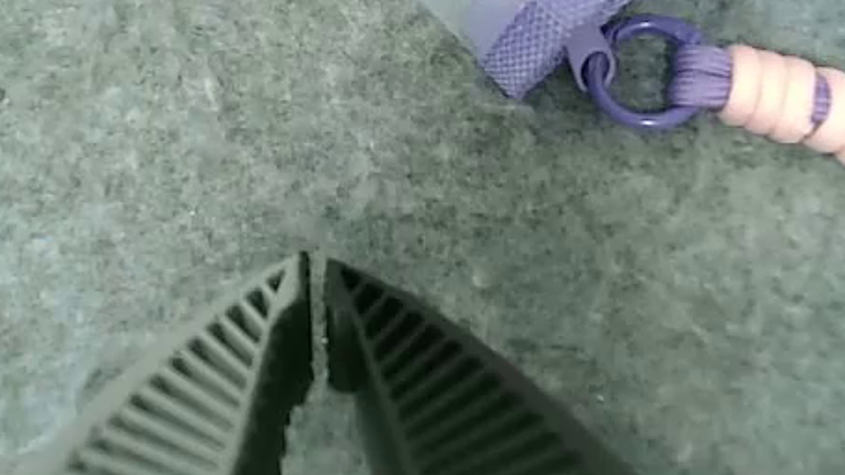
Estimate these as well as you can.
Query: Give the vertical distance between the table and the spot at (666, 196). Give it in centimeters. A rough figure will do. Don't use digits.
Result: Zero centimetres
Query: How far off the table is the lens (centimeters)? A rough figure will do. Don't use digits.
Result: Sixteen centimetres
